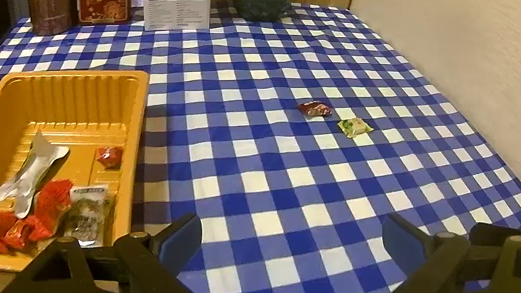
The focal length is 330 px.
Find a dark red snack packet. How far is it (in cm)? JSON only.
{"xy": [312, 108], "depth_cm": 47.9}
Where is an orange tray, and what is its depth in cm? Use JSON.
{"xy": [81, 110], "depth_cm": 37.4}
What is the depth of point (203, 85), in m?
0.49
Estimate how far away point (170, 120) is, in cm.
42.4
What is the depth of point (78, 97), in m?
0.37
